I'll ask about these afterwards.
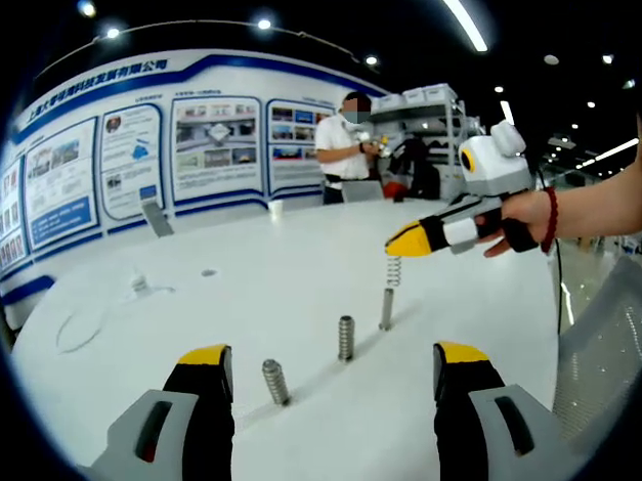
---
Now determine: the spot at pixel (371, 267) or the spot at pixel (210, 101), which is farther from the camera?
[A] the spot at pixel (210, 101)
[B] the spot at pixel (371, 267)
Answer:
A
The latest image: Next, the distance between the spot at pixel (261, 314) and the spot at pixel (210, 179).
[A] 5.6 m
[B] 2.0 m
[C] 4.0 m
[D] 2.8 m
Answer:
B
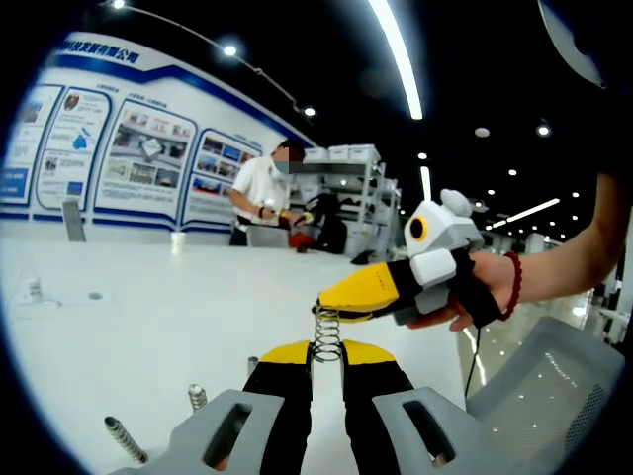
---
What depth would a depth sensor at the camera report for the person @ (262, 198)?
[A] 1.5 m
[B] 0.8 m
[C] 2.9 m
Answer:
A
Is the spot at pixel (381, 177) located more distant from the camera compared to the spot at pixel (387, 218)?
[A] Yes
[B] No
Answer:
B
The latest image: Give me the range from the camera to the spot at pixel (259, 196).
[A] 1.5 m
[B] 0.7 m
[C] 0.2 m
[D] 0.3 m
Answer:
A
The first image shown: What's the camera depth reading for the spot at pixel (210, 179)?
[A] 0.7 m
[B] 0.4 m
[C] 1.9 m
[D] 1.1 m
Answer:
C
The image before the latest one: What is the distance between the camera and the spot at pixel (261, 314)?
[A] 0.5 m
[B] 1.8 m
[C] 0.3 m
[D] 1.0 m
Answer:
C
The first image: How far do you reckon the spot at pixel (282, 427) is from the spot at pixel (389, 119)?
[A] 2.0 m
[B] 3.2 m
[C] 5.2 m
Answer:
B
